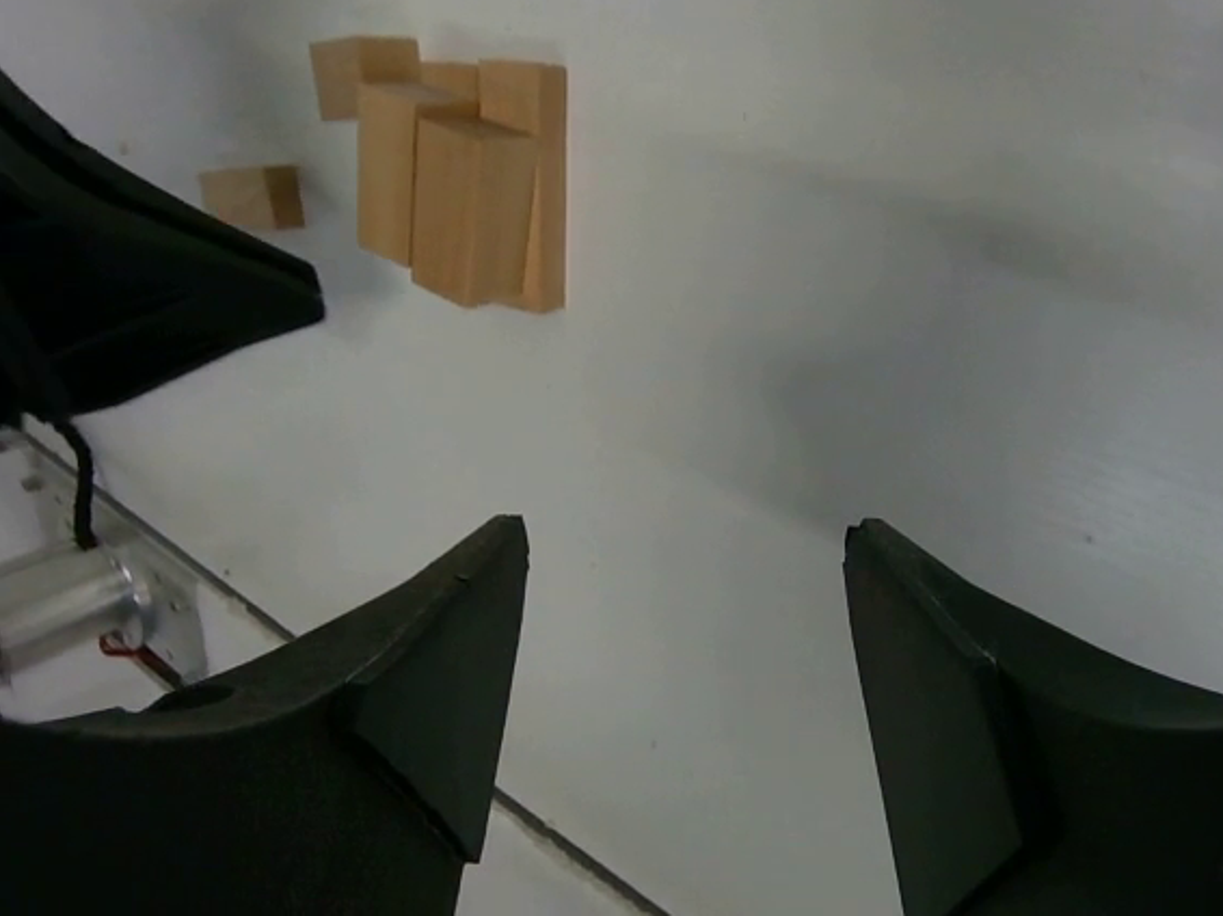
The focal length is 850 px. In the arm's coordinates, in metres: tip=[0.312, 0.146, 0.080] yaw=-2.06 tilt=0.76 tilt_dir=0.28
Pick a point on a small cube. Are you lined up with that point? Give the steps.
Small cube: pixel (249, 197)
Spot straight below the gripper: (890, 386)
Offset right in the image ≈ -0.264 m
Offset up in the image ≈ 0.038 m
Image right, in the arm's axes = (cos(yaw), sin(yaw)) = (cos(-2.06), sin(-2.06)) = (-0.470, -0.883)
Image up, in the arm's axes = (-sin(yaw), cos(yaw)) = (0.883, -0.470)
Move = offset right × image right + offset up × image up = -0.264 × (-0.470, -0.883) + 0.038 × (0.883, -0.470) = (0.158, 0.215) m
Target = tip + move = (0.312, 0.146) + (0.158, 0.215) = (0.470, 0.361) m
Length of the move = √(0.158² + 0.215²) = 0.267 m
Lined up (within 0.02 m)? 0.267 ≥ 0.02, so no
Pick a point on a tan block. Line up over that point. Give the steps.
Tan block: pixel (390, 106)
Spot straight below the gripper: (890, 386)
Offset right in the image ≈ -0.141 m
Offset up in the image ≈ 0.071 m
Image right, in the arm's axes = (cos(yaw), sin(yaw)) = (cos(-2.06), sin(-2.06)) = (-0.470, -0.883)
Image up, in the arm's axes = (-sin(yaw), cos(yaw)) = (0.883, -0.470)
Move = offset right × image right + offset up × image up = -0.141 × (-0.470, -0.883) + 0.071 × (0.883, -0.470) = (0.129, 0.091) m
Target = tip + move = (0.312, 0.146) + (0.129, 0.091) = (0.441, 0.237) m
Length of the move = √(0.129² + 0.091²) = 0.158 m
Lined up before the move (within 0.02 m)? 0.158 ≥ 0.02, so no
